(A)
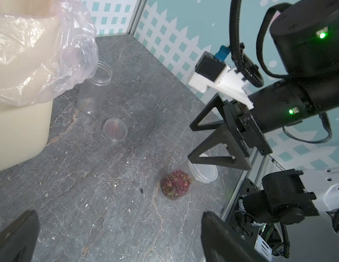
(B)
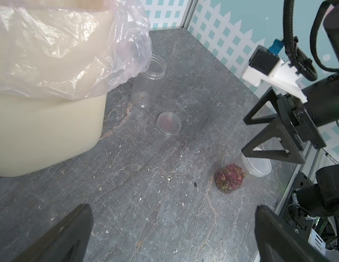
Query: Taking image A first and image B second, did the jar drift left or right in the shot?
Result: Right
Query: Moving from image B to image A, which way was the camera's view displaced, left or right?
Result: Right
